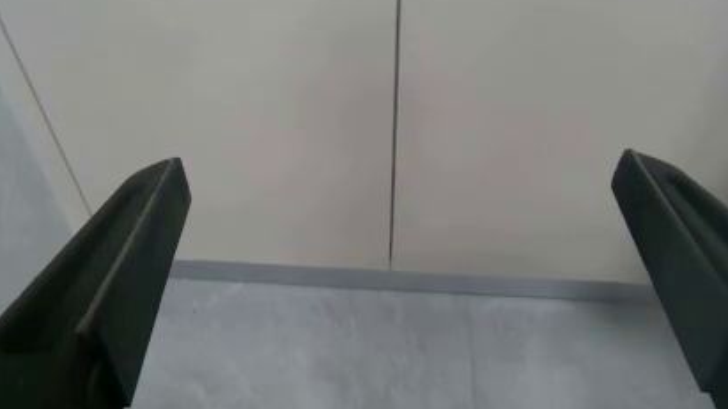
distance from the surface at (220, 9) to the surface at (422, 386) - 22.6 inches
real distance the surface at (415, 284) to the surface at (247, 30) - 19.8 inches
which nearer the surface at (220, 9) or the surface at (415, 284) - the surface at (220, 9)
